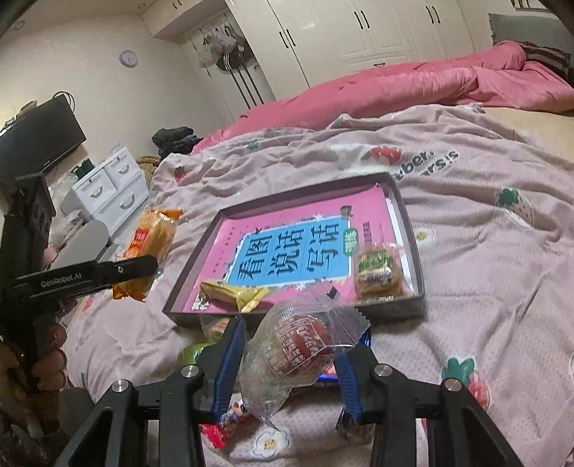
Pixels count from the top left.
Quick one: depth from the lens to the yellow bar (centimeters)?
About 25.0 centimeters.
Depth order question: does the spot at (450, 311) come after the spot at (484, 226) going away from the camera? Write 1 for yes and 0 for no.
0
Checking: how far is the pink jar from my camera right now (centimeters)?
Pink jar not visible.
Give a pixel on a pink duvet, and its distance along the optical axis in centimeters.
(429, 84), 60.1 centimeters
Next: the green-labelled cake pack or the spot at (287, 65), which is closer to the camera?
The green-labelled cake pack.
